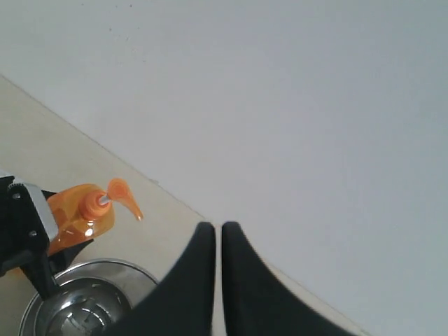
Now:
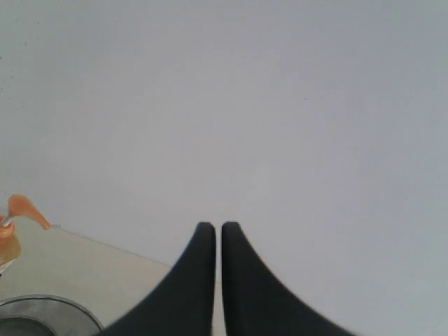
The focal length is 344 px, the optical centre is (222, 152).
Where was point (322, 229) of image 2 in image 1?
[445, 279]
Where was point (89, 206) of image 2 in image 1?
[189, 175]
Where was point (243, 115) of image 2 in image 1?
[384, 124]
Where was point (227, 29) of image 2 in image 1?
[396, 13]
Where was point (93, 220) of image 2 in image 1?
[190, 188]
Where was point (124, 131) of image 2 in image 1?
[238, 111]
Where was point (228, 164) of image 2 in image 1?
[347, 174]
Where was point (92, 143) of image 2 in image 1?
[203, 115]
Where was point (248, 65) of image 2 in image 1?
[412, 64]
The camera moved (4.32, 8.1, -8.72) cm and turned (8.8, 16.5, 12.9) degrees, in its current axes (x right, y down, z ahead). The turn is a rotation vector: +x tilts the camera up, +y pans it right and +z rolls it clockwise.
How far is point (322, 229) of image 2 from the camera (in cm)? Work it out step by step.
Same point in image 1: (445, 279)
Lens distortion: small
Corrected for the turn = (445, 279) rotated by (-8.8, -16.5, -12.9) degrees = (357, 280)
Shift in y = 280 - 229 = 51 px
Pixels from centre = 280 - 152 = 128 px
Depth = (focal length × move down - pixels from centre × move ahead) / shift = (344 × 8.1 - 128 × (-8.72)) / 51 = (2786.4 - (-1116.16)) / 51 = 3902.56 / 51 = 76.5 cm
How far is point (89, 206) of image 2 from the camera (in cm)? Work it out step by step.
Same point in image 1: (189, 175)
Lens distortion: small
Corrected for the turn = (189, 175) rotated by (-8.8, -16.5, -12.9) degrees = (95, 252)
Shift in y = 252 - 206 = 46 px
Pixels from centre = 252 - 152 = 100 px
Depth = (focal length × move down - pixels from centre × move ahead) / shift = (344 × 8.1 - 100 × (-8.72)) / 46 = (2786.4 - (-872)) / 46 = 3658.4 / 46 = 79.5 cm
